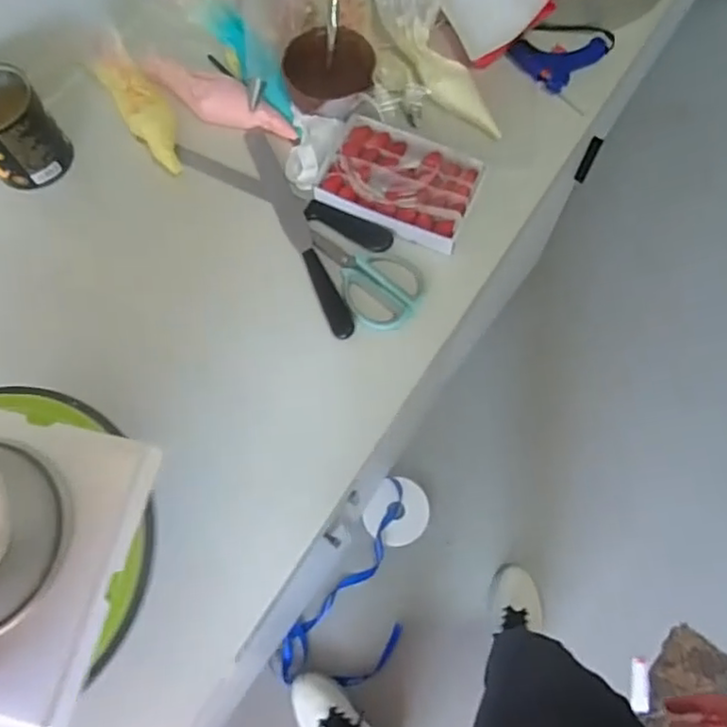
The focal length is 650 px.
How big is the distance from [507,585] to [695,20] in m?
1.781

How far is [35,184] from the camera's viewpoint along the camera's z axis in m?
0.826

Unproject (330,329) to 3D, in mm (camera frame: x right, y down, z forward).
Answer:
(-38, -40, 754)

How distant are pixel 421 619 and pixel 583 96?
4.087 feet

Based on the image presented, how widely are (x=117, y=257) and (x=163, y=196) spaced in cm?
10.2

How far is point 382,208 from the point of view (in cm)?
77.6

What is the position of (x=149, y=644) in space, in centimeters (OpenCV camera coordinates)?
(-19.7, 25.8, 60.9)

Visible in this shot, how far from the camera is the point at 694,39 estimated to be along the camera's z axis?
194.3cm

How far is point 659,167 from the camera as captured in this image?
202.2 cm

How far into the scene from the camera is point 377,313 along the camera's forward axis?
30.06 inches

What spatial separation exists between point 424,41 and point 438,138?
0.134 metres

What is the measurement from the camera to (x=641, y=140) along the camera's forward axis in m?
2.028

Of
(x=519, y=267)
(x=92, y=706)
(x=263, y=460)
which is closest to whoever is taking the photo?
(x=92, y=706)

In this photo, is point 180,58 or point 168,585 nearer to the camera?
point 168,585

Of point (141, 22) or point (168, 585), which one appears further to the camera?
point (141, 22)

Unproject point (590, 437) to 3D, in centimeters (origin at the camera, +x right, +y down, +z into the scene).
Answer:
(59.4, 19.4, 167.8)

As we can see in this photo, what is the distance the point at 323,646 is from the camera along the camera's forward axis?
1.566 m

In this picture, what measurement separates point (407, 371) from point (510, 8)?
498mm

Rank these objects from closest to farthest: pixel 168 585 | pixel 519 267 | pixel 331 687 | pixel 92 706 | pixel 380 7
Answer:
pixel 92 706, pixel 168 585, pixel 380 7, pixel 331 687, pixel 519 267

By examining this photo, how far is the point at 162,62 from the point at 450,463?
3.637 ft

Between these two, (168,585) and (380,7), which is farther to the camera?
(380,7)

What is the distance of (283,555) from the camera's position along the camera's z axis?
27.26 inches

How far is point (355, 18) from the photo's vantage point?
87.8 centimetres
